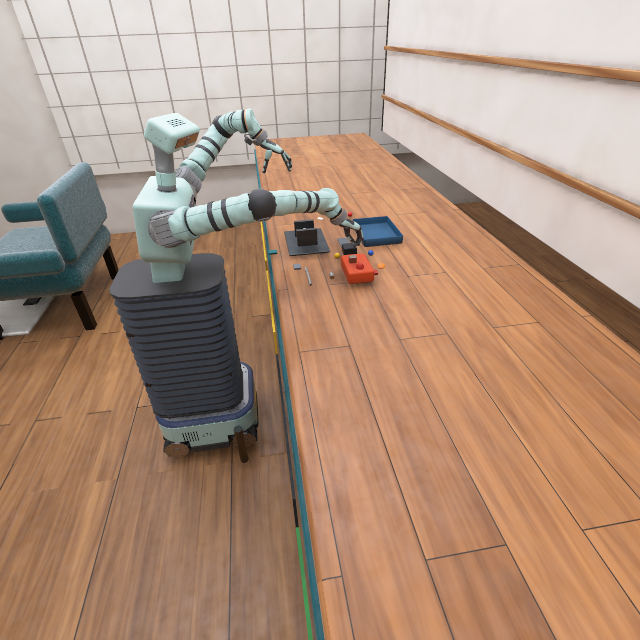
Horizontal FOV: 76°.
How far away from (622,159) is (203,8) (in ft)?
11.172

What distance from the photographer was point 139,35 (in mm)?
3298

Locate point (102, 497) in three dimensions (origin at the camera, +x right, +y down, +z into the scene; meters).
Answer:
(-0.962, 0.785, 1.813)

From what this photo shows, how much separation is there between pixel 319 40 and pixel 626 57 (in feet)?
9.863

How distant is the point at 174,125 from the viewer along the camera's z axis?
128.6cm

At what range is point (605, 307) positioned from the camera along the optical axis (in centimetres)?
289.6

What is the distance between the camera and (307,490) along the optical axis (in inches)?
30.72

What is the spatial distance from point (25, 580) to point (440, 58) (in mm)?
3071

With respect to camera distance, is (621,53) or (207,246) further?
(207,246)

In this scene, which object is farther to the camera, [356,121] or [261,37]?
[356,121]

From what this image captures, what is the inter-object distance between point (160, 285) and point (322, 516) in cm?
111.7

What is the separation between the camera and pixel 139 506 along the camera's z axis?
69.81 inches

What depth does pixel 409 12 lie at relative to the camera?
257.3 centimetres

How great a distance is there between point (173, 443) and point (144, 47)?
3.240 m

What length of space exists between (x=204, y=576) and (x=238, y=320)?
1667 millimetres

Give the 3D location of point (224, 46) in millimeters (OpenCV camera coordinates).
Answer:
(-799, -2289, 3429)

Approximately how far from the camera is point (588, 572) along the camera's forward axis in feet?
2.126

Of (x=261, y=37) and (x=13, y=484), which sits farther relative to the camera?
(x=261, y=37)

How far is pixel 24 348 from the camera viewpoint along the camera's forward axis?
8.862 feet

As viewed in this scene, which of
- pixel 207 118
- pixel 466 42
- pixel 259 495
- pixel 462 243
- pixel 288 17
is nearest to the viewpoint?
pixel 462 243

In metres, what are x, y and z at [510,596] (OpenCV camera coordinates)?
(0.290, 0.421, 0.624)

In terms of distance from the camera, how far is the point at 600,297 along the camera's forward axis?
3002mm

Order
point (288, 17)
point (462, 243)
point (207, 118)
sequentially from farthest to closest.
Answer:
point (207, 118), point (288, 17), point (462, 243)
